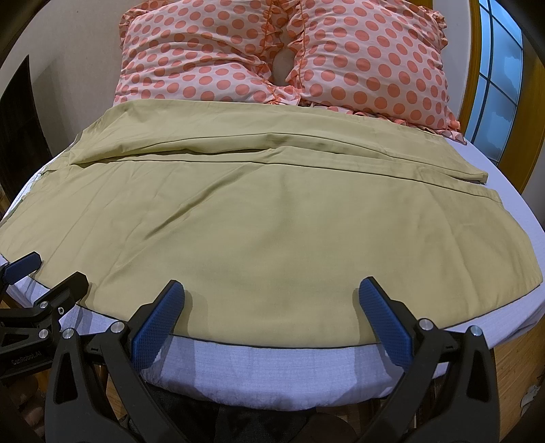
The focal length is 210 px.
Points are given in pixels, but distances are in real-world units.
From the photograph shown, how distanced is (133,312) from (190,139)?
20.4 centimetres

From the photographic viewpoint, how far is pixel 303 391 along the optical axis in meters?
0.074

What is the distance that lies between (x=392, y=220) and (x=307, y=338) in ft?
0.364

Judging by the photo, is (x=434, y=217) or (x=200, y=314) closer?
(x=200, y=314)

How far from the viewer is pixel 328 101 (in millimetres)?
345

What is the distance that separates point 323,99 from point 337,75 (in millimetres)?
59

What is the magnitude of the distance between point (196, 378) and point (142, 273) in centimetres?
7.5

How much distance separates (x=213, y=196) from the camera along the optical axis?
0.169 m

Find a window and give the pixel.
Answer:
(493, 85)

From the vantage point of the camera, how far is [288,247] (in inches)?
5.21

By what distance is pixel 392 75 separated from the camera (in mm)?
276

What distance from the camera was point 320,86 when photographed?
32.9 cm

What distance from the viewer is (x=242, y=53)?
14.72 inches

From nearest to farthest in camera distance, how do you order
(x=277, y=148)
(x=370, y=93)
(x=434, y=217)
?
(x=434, y=217)
(x=277, y=148)
(x=370, y=93)

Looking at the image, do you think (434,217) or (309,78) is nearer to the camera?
(434,217)

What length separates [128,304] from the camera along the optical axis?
3.89 inches

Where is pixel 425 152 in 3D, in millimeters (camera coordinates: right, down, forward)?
(227, -105, 239)

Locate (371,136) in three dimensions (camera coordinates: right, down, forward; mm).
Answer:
(135, -117, 246)
